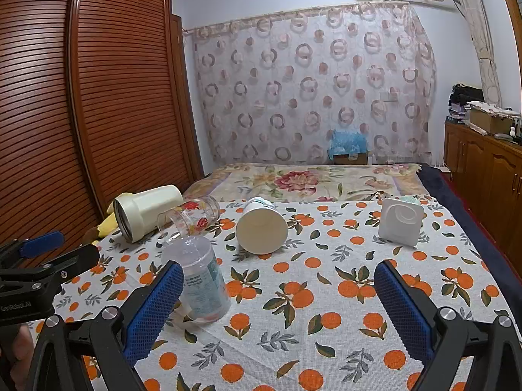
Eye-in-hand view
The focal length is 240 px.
the depth move for the cloth at pixel (242, 180) to reach the cup, relative to the camera, is closer
Pushing the white labelled container at pixel (204, 294) to the cloth at pixel (242, 180) moves it, in depth from the camera, farther
Sliding the cloth at pixel (242, 180) over to the white labelled container at pixel (204, 294) would move it in the image in this vertical direction: down.
Sliding the white labelled container at pixel (204, 294) over to the cup would move it in the image in this vertical direction: up.
